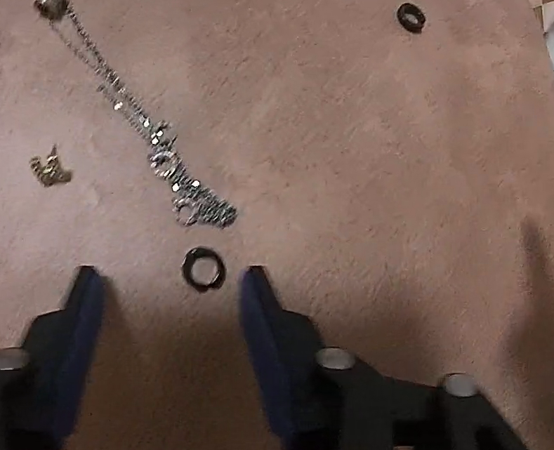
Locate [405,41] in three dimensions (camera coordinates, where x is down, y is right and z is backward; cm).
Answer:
(-7.5, 5.9, -16.9)

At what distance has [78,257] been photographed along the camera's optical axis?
123 mm

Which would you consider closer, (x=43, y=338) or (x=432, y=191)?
(x=43, y=338)

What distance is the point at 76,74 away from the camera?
0.432 feet

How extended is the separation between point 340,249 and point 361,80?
0.065m

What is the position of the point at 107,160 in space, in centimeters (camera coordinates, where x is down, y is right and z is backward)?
(-2.0, -5.5, -13.0)

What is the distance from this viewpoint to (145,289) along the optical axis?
5.01 inches

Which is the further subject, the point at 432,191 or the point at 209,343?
the point at 432,191

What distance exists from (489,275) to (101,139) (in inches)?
6.14

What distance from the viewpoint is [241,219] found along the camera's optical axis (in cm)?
13.8

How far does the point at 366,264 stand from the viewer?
147mm

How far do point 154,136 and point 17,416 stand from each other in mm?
99

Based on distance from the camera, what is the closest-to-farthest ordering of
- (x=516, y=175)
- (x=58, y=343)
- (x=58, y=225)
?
(x=58, y=343) < (x=58, y=225) < (x=516, y=175)

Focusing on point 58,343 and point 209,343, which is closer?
point 58,343

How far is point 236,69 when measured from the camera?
0.147m

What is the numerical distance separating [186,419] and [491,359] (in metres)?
0.119

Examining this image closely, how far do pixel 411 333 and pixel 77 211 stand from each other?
0.122m

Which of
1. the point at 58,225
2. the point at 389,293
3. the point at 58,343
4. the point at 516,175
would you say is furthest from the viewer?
the point at 516,175

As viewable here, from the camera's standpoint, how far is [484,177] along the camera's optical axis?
0.548 ft

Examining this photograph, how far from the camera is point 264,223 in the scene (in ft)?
0.460

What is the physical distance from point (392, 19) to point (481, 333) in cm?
13.4

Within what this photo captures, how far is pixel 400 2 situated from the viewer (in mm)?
173

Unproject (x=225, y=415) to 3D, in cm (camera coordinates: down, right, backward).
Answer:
(6.1, -1.3, -12.8)
